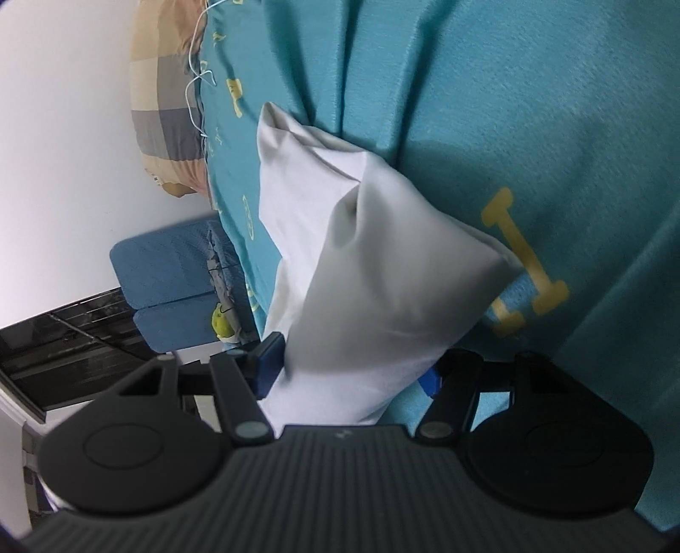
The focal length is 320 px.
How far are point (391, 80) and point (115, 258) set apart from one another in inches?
59.19

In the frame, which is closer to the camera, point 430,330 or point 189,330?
point 430,330

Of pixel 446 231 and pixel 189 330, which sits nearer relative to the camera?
pixel 446 231

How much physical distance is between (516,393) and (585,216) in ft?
0.181

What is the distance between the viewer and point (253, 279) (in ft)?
1.927

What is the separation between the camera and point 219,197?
2.264ft

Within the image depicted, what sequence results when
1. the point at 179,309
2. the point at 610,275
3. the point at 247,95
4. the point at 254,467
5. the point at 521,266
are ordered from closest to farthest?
1. the point at 254,467
2. the point at 610,275
3. the point at 521,266
4. the point at 247,95
5. the point at 179,309

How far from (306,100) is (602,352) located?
0.765 feet

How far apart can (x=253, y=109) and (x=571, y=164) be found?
1.142 feet

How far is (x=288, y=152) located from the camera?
171 mm

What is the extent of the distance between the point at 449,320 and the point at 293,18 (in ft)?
0.870

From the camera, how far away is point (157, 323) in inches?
54.05

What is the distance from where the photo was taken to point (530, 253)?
9.4 centimetres

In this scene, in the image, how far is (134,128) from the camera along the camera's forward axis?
2.750ft

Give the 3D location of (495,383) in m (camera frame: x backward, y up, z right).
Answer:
(-0.083, -0.036, 0.045)

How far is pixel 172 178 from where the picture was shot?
959mm

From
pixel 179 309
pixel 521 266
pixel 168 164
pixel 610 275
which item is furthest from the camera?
pixel 179 309

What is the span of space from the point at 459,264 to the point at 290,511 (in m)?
0.077

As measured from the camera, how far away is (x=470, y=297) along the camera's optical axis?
89 millimetres

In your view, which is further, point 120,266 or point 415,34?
point 120,266

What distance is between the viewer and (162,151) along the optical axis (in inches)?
33.77

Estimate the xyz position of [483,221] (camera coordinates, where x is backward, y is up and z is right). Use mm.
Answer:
(-111, 16, 52)

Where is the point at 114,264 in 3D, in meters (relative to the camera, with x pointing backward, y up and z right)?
(-1.180, -0.001, -1.070)
